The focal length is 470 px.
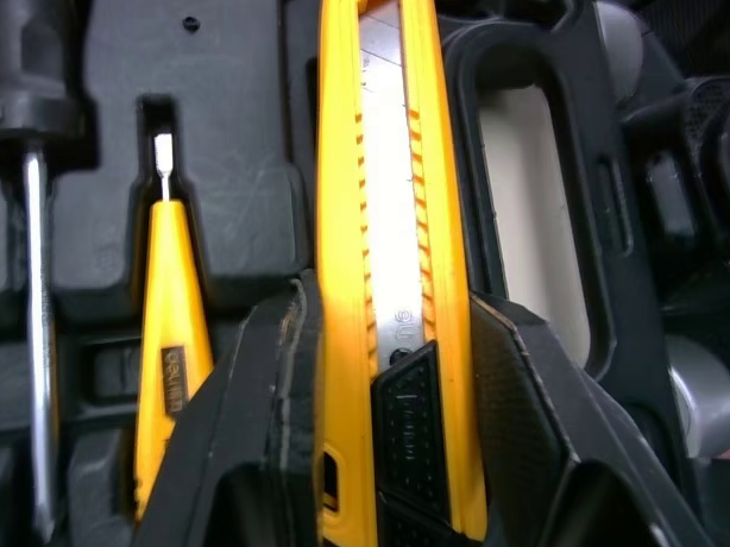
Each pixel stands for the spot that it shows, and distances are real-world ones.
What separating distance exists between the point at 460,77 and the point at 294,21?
48 millimetres

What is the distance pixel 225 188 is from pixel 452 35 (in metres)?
0.075

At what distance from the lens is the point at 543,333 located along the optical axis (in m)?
0.074

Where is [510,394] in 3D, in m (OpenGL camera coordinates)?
(0.022, -0.019, -0.072)

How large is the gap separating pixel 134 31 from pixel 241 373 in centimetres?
10.0

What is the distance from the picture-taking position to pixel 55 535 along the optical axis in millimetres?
93

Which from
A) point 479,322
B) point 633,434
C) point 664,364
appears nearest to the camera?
point 633,434

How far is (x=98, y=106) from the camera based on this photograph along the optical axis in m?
0.112

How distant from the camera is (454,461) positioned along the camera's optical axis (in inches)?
3.40

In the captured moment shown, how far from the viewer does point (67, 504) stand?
9.3 cm

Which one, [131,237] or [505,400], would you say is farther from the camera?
[131,237]

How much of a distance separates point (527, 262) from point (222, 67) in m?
0.099

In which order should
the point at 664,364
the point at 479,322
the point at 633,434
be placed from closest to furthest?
the point at 633,434, the point at 479,322, the point at 664,364

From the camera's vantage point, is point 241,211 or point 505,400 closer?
point 505,400

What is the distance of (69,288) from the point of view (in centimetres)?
9.9

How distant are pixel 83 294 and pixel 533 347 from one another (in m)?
0.091

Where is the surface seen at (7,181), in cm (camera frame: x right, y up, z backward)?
(-8.2, 2.1, -10.6)

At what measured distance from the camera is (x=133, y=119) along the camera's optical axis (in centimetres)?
11.3

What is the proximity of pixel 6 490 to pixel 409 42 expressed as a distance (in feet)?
0.407

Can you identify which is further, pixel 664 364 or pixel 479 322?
pixel 664 364

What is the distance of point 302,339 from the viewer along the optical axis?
0.236ft

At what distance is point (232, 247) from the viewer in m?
0.106

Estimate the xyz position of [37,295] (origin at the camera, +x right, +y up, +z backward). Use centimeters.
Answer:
(-7.0, -0.5, -9.9)
